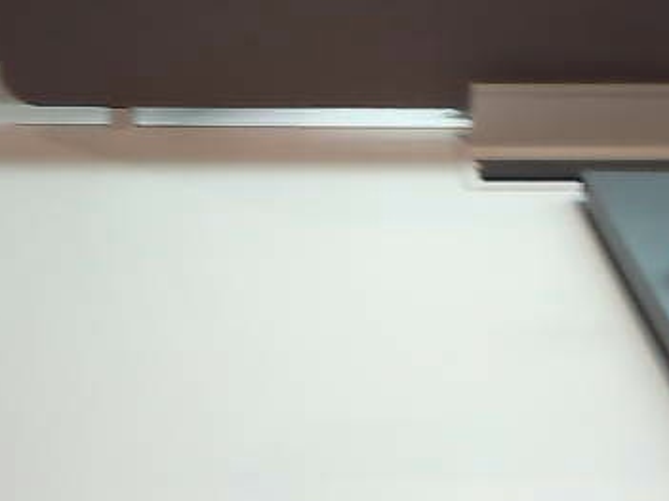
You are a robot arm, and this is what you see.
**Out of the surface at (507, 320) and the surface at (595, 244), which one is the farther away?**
the surface at (595, 244)

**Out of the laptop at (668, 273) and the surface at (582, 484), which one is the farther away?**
the laptop at (668, 273)

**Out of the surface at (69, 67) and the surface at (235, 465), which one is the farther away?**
the surface at (69, 67)

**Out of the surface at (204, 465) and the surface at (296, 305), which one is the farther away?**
the surface at (296, 305)

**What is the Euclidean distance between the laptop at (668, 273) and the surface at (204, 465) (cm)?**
28.4 cm

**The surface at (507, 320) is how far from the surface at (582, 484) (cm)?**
13.8 cm

